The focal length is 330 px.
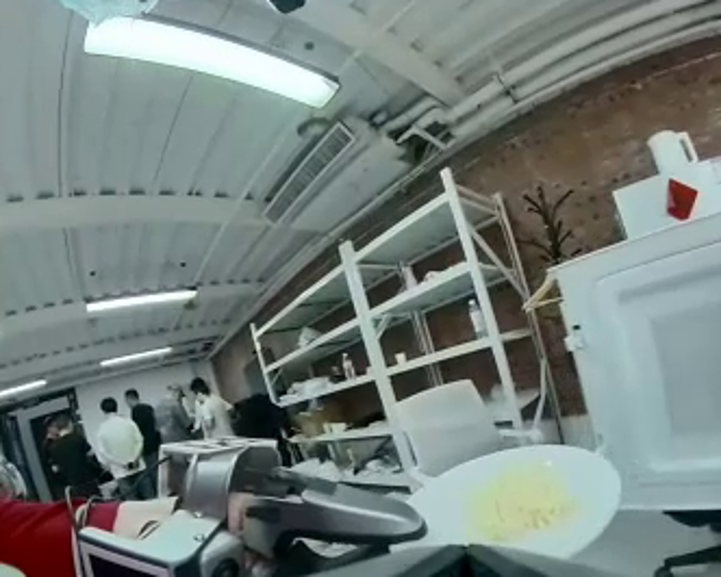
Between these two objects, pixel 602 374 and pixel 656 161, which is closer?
pixel 602 374

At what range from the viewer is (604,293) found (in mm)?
208

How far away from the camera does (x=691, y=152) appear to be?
2.946 ft

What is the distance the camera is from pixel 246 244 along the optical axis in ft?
11.464

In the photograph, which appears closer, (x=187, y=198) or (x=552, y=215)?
(x=552, y=215)

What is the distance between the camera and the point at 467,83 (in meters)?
1.986

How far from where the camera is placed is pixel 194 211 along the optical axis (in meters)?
2.591

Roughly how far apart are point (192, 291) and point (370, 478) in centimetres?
252.7

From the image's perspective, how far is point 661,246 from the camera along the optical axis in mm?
171

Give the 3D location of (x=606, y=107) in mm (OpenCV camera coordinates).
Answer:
(1246, -1115, 1475)

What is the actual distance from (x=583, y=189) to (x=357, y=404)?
7.994ft

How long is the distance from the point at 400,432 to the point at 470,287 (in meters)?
0.994

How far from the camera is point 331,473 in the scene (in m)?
2.424

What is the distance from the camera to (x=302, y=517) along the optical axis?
0.149 meters

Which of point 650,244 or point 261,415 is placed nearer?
point 650,244

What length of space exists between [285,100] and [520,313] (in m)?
1.853

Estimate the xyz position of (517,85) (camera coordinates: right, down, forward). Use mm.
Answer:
(772, -1180, 1646)
